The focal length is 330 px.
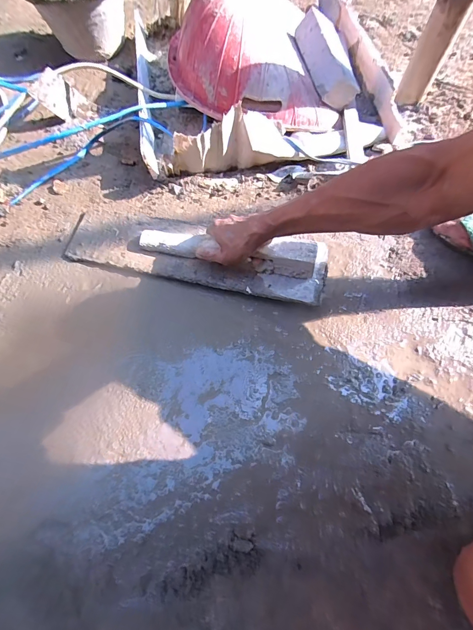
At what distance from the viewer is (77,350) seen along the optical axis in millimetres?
553

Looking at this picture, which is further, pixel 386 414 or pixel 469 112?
pixel 469 112

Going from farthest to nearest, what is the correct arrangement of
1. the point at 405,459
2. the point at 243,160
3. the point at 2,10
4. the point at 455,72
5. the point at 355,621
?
the point at 2,10 > the point at 455,72 > the point at 243,160 > the point at 405,459 > the point at 355,621

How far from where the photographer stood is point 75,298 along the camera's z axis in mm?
589

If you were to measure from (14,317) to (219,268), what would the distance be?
0.37 metres

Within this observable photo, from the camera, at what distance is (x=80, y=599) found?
0.41 metres

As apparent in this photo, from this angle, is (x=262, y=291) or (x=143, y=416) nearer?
(x=143, y=416)

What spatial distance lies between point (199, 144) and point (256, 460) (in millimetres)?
576

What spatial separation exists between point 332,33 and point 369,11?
0.39 metres

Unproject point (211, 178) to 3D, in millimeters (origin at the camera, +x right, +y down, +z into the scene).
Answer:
(-56, -298, 722)

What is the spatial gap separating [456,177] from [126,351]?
49.3cm

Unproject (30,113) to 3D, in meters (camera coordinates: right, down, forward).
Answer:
(-0.497, -0.486, 0.794)

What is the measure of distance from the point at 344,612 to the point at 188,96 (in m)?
0.96

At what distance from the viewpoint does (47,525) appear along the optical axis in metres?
0.44

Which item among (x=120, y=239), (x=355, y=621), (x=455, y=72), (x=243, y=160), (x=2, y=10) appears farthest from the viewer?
(x=2, y=10)

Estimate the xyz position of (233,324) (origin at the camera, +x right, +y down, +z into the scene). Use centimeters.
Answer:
(-0.6, 1.7, 56.5)

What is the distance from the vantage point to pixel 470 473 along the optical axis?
0.47 metres

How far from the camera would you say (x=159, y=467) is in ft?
1.54

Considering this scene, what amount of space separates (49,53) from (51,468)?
1.08 metres

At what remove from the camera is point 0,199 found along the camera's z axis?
0.68 m

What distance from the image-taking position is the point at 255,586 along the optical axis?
420 mm

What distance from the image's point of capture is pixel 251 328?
1.852ft
